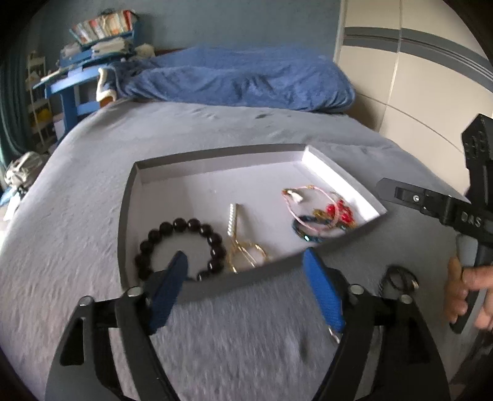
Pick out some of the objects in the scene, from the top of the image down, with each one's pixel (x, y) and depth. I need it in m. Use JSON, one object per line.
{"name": "blue blanket", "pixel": [291, 78], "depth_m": 0.824}
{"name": "white shallow box", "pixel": [202, 185], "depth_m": 0.252}
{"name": "gold hair clip", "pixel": [237, 246], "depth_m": 0.180}
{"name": "black bead bracelet", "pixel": [215, 265], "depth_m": 0.152}

